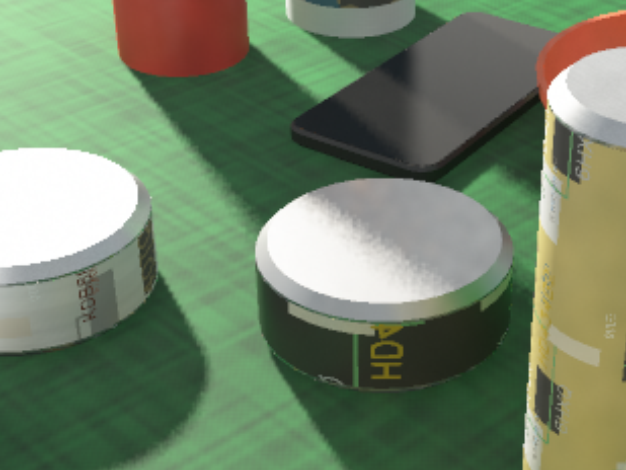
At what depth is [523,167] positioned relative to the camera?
57.1cm

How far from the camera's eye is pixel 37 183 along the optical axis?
0.50 metres

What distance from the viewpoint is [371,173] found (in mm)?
569

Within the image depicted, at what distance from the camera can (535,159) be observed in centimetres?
57.6

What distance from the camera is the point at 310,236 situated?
1.524 ft

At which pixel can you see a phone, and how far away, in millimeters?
[432, 100], 605 millimeters
